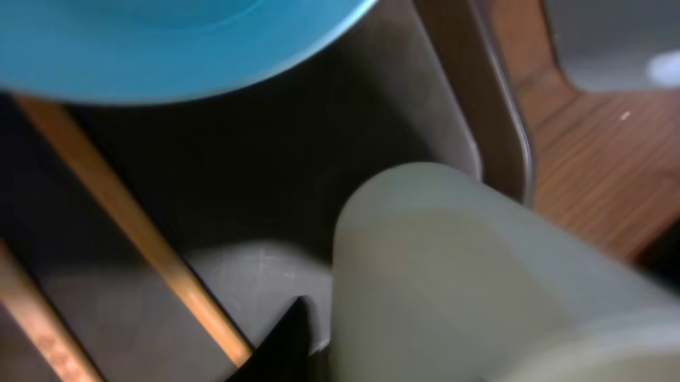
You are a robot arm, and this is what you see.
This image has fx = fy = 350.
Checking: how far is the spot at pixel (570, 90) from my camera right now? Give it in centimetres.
I'd say 14.7 centimetres.
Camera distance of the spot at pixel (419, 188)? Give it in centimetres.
That's 10.7 centimetres.
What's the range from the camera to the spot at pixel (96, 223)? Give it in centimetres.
Roughly 10.4 centimetres from the viewpoint.
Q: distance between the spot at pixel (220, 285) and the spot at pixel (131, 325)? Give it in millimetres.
Somewhere around 32 millimetres.
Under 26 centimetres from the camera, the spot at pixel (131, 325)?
yep
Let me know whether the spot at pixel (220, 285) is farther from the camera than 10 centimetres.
yep
